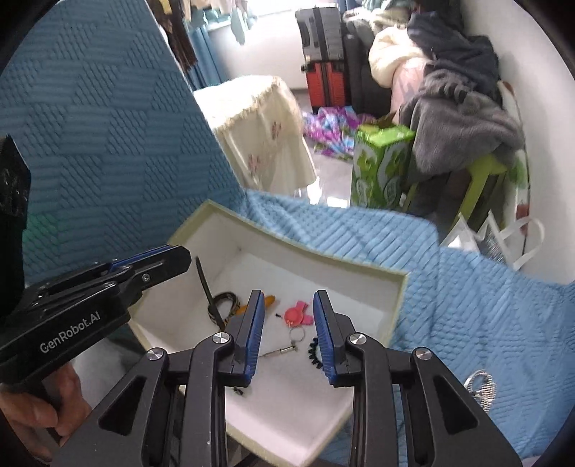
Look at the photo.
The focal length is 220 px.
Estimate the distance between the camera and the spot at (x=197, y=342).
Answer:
About 26.4 centimetres.
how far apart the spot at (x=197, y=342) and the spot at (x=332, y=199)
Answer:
approx 82.2 centimetres
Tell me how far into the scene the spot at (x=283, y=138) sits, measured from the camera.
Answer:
62.5 centimetres from the camera.
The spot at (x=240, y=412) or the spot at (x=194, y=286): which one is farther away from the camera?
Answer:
The spot at (x=194, y=286) is farther.
